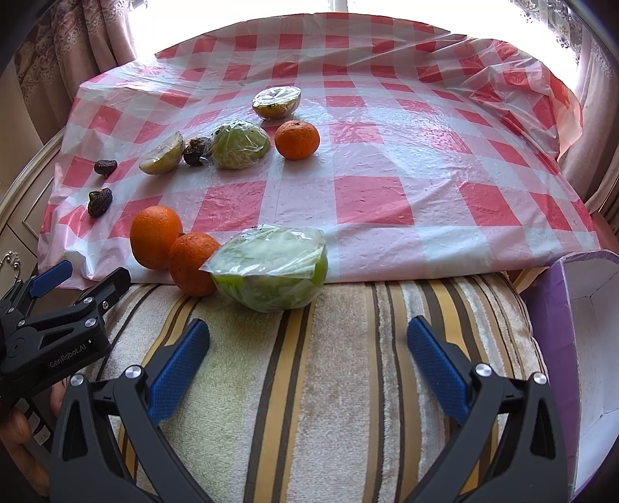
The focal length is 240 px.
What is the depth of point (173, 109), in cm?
35.2
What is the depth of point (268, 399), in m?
0.081
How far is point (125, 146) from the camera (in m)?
0.298
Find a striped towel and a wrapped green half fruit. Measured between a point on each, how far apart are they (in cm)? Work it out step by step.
Striped towel: at (332, 386), depth ≈ 8.5 cm
Wrapped green half fruit: at (272, 267), depth ≈ 10.3 cm
Offset across the image ≈ 5.4 cm
Depth offset = 10.3 - 8.5 = 1.8 cm
Total distance = √(offset across the image² + depth offset²) = √(5.4² + 1.8²) = 5.7 cm
